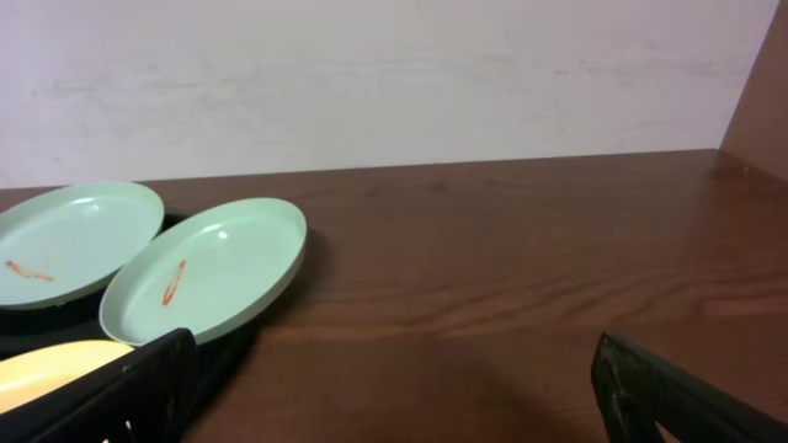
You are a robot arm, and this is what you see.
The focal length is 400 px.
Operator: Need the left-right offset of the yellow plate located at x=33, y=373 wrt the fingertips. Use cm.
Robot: From here, 25.6 cm to the left.
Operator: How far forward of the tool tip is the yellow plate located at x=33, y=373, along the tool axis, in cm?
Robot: 13.9 cm in the pointing direction.
